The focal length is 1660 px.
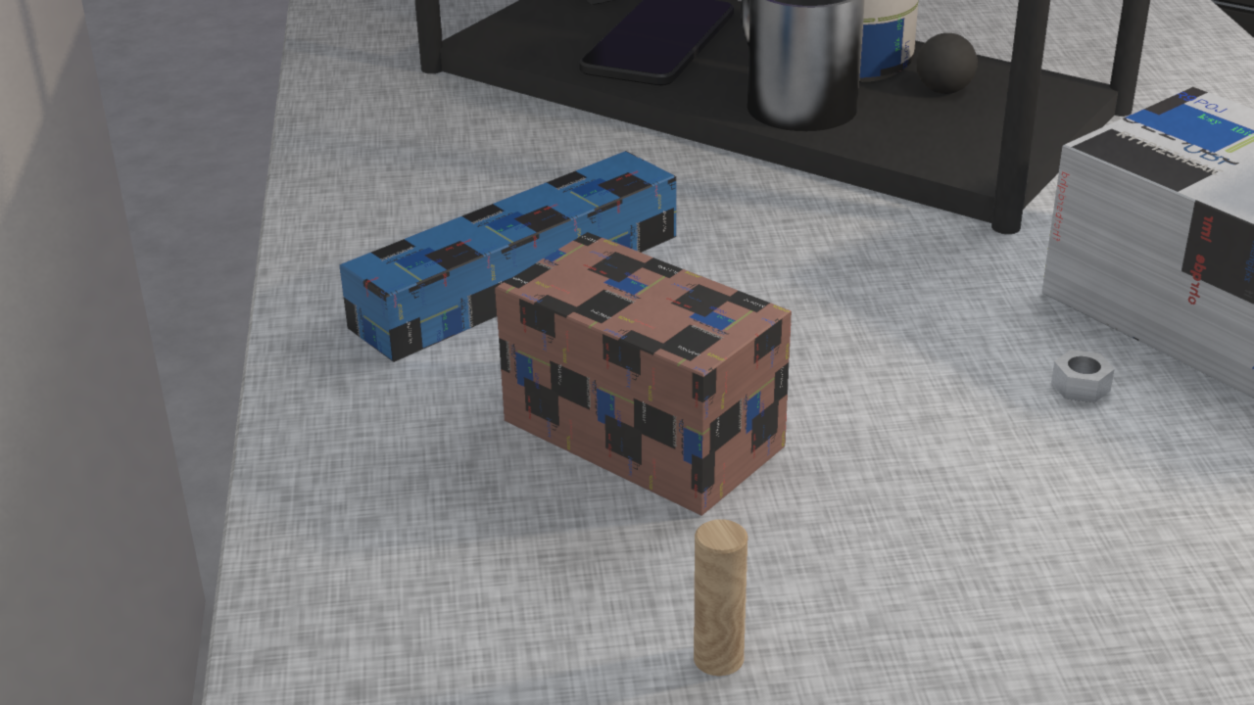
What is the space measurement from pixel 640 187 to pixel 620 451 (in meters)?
0.219

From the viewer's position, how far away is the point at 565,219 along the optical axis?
0.915m

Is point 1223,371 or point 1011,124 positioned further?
point 1011,124

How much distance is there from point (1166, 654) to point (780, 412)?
20.7 centimetres

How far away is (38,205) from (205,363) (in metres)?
1.070

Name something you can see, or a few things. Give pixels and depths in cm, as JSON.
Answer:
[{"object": "cylinder", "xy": [719, 596], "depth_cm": 65.2}, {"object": "nut", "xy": [1083, 376], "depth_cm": 82.9}]

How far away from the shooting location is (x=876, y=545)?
2.439ft

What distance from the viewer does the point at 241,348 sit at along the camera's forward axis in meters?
2.410

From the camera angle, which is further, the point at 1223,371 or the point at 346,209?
the point at 346,209

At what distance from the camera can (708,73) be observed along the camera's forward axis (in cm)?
113.6

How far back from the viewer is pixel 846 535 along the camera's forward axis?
750mm

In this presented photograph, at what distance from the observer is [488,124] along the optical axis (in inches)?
43.86

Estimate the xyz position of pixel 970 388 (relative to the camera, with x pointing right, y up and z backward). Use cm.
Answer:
(17.5, -1.8, -84.6)

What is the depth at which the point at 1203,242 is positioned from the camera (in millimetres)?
823

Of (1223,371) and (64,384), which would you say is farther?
(64,384)

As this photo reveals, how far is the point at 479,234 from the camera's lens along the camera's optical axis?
90.3 centimetres

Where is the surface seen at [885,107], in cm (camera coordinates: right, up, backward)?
(16.9, 16.1, -108.7)

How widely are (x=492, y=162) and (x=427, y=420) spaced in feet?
0.937
